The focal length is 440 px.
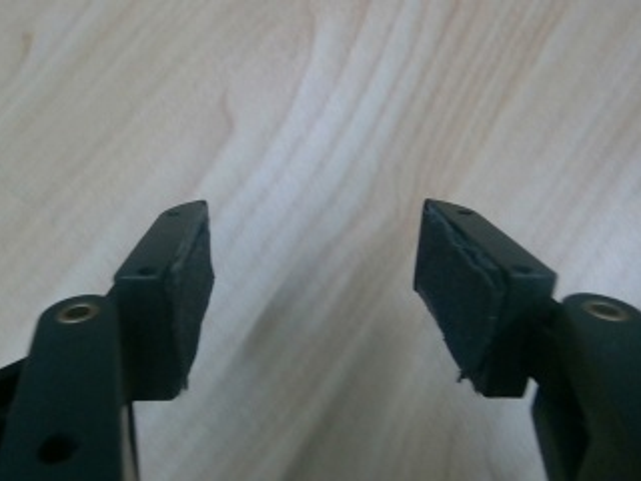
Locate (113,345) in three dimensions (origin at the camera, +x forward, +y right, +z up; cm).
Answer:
(6.1, -3.0, -1.5)

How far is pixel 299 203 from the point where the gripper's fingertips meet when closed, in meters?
0.030

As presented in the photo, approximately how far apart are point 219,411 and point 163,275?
0.060 m

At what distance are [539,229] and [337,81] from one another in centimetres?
8.2

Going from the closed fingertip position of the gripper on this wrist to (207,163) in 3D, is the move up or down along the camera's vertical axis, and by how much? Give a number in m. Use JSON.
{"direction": "up", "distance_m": 0.028}

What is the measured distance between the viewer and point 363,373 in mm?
119

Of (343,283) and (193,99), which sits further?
(193,99)

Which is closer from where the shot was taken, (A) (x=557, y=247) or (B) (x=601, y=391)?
(B) (x=601, y=391)

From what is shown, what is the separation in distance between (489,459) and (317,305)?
0.189 ft

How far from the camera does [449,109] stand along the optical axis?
0.148 meters

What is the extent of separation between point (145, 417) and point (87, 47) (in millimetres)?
147

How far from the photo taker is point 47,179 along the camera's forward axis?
0.480 ft

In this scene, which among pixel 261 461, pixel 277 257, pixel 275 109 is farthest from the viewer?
pixel 275 109

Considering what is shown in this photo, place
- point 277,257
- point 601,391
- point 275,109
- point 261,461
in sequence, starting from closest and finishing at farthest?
point 601,391 → point 261,461 → point 277,257 → point 275,109

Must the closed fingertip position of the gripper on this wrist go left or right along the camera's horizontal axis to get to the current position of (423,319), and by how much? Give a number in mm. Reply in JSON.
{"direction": "right", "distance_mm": 28}

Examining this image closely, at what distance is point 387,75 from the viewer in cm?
15.5

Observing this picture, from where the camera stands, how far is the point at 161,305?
7.3cm

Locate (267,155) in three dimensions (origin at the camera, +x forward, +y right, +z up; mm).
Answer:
(145, -18, 29)

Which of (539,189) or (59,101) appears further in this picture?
(59,101)

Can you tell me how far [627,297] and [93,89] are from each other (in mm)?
190

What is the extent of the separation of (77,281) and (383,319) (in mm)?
95

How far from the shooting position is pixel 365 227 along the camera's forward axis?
0.134 metres

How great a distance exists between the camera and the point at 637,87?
0.147 metres

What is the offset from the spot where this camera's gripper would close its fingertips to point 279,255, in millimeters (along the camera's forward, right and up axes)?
(20, -13, -3)

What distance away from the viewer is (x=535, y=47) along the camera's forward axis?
15.6 cm

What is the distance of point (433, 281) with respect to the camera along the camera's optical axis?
0.100 metres

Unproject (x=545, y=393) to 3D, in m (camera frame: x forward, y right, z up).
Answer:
(0.074, 0.037, -0.025)
